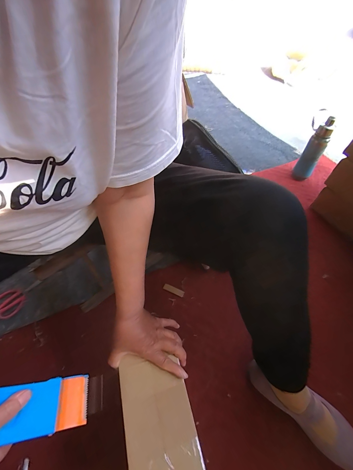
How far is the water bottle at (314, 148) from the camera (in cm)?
81.5
